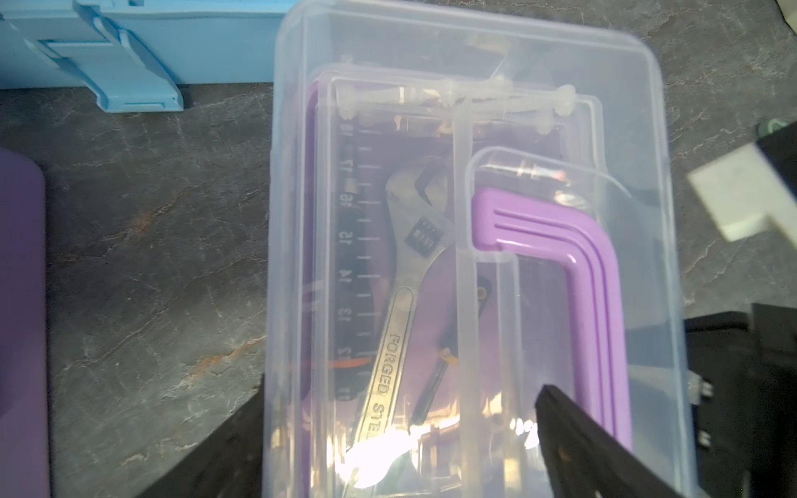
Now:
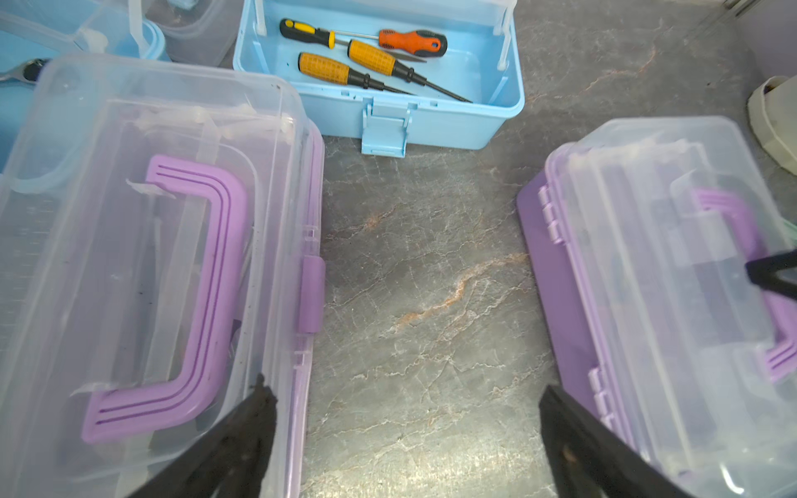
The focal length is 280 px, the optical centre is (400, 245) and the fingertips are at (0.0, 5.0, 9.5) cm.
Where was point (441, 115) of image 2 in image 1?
[176, 24]
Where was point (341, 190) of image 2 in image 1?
[84, 178]
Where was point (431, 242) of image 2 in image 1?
[242, 243]
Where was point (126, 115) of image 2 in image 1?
out of view
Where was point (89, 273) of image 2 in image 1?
out of view
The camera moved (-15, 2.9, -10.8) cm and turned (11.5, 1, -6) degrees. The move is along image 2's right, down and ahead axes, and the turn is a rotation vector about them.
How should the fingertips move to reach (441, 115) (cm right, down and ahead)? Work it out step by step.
In image 1: (176, 24)
Lens distortion: small
Corrected for the turn = (176, 24) rotated by (-11.5, -1, 6) degrees = (216, 83)
Shift in x = 216 - 441 = -225 px
Pixels from centre = 216 - 400 = -184 px
Depth = (focal length × move right - pixels from centre × move ahead) / shift = (280 × (-15) - (-184) × (-10.8)) / (-225) = (-4200 - 1987.2) / (-225) = -6187.2 / (-225) = 27.5 cm
Right of the camera ≈ 4.1 cm
Down from the camera ≈ -12.0 cm
From the fingertips = (right, down, depth) - fingertips = (4.1, -12.0, 27.5) - (0.0, 5.0, 9.5) = (4.1, -17.0, 18.0) cm
Between the fingers? no
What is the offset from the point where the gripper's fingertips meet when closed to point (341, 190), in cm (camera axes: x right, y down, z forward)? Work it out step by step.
In image 1: (84, 178)
Lens distortion: small
Corrected for the turn = (84, 178) rotated by (-11.5, -1, 6) degrees = (91, 203)
Shift in x = 91 - 341 = -250 px
Pixels from centre = 91 - 400 = -309 px
Depth = (focal length × move right - pixels from centre × move ahead) / shift = (280 × (-15) - (-309) × (-10.8)) / (-250) = (-4200 - 3337.2) / (-250) = -7537.2 / (-250) = 30.1 cm
Right of the camera ≈ -6.3 cm
Down from the camera ≈ -5.6 cm
From the fingertips = (right, down, depth) - fingertips = (-6.3, -5.6, 30.1) - (0.0, 5.0, 9.5) = (-6.3, -10.6, 20.6) cm
Between the fingers? no
